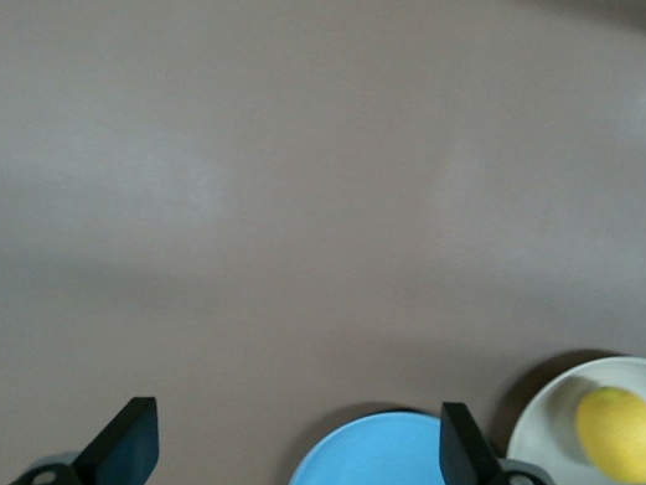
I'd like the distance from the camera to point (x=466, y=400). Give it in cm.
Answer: The z-distance from the camera to point (x=466, y=400) is 44.1 centimeters.
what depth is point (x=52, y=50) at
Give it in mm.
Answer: Point (x=52, y=50) has a depth from the camera of 435 millimeters.
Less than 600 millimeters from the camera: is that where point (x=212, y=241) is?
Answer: Yes
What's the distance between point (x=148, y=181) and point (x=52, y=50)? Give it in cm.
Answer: Straight-line distance, point (x=148, y=181) to point (x=52, y=50): 14.7 centimeters.
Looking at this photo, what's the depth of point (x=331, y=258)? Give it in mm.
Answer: In camera coordinates, point (x=331, y=258) has a depth of 439 millimeters.
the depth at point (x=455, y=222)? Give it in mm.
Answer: Along the camera's viewing axis, point (x=455, y=222) is 438 millimeters out.
